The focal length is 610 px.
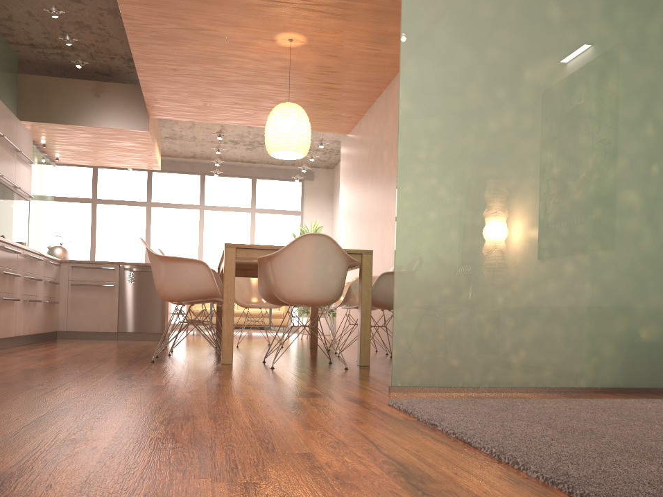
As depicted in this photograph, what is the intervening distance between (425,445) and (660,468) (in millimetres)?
553

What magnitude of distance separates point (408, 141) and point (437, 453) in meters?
1.71

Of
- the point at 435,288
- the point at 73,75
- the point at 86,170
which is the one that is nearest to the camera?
the point at 435,288

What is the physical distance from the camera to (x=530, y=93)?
3047 millimetres

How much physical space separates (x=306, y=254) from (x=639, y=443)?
252 cm

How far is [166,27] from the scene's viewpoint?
18.0 feet

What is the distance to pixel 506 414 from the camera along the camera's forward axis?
2.04 meters

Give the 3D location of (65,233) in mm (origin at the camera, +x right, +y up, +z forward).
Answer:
(-5089, 288, 11712)

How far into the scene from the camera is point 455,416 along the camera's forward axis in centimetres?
198

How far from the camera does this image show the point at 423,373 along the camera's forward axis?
2.79 metres

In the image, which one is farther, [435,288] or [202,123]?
[202,123]

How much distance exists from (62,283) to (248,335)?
3.38 m

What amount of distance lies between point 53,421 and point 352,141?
6.76m

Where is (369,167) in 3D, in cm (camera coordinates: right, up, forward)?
(45, 93, 724)

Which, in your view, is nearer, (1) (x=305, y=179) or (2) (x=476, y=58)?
(2) (x=476, y=58)

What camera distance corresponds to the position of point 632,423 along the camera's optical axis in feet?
6.37

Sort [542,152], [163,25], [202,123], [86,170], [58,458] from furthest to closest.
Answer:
[86,170] → [202,123] → [163,25] → [542,152] → [58,458]

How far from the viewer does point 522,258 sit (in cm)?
295

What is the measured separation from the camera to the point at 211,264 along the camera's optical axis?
12.2m

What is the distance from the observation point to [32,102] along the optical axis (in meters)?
7.64

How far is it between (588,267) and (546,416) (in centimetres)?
121

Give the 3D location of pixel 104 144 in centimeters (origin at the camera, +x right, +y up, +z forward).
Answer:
(-312, 142, 855)

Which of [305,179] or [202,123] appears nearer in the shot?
[202,123]
